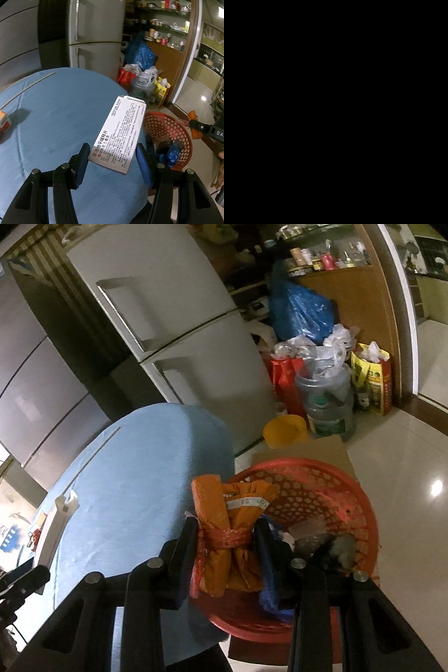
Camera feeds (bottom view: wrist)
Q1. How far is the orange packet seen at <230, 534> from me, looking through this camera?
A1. 10.2 centimetres

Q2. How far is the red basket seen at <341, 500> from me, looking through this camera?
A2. 24.0 centimetres

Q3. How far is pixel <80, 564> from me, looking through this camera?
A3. 25.6 centimetres

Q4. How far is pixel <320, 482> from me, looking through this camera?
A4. 26.8 centimetres

